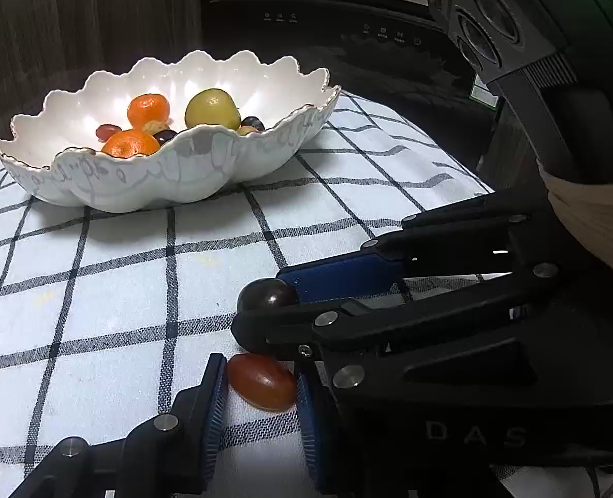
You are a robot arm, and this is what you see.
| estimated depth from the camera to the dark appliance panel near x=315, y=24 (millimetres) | 449 |
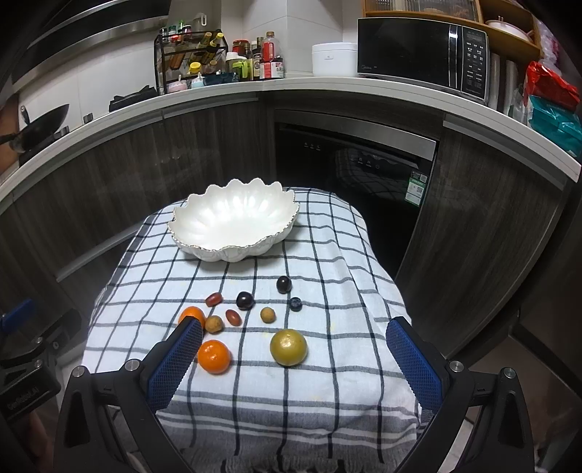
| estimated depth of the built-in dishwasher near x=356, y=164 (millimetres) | 588 |
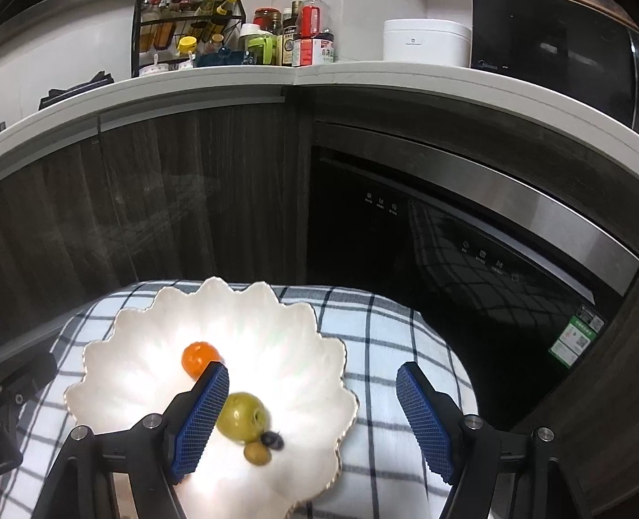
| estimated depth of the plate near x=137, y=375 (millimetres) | 249 |
